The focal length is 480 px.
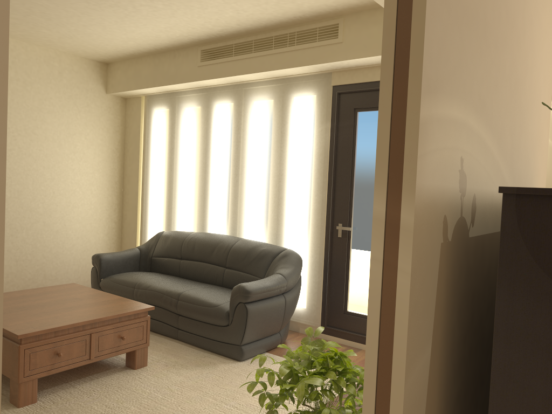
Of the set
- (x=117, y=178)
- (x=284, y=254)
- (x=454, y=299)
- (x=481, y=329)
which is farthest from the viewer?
(x=117, y=178)

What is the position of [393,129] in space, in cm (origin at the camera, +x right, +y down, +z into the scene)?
(29, -20, 120)

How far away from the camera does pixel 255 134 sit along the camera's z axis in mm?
5174

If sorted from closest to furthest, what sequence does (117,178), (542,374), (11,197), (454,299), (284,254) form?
1. (542,374)
2. (454,299)
3. (284,254)
4. (11,197)
5. (117,178)

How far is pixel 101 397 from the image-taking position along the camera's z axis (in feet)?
10.6

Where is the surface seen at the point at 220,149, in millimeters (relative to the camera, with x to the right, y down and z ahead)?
(-642, -666, 5497)

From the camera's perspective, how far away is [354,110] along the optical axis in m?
4.51

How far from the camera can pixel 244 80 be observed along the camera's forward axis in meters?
5.14

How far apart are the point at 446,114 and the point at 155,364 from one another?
10.8 feet

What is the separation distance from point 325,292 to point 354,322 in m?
0.40

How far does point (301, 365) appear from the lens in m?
1.65

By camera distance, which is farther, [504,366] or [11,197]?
[11,197]

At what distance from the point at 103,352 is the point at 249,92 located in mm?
3051

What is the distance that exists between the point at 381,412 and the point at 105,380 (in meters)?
2.81

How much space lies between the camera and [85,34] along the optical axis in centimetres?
509

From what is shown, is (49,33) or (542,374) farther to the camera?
(49,33)

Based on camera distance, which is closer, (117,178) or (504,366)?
(504,366)

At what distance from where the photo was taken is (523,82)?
207cm

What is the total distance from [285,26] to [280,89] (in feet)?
2.11

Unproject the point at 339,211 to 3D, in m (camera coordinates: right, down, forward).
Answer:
(0.61, 0.04, 4.60)

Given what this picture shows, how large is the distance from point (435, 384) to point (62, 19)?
476cm

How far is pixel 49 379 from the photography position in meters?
3.46

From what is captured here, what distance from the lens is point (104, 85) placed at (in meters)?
6.34
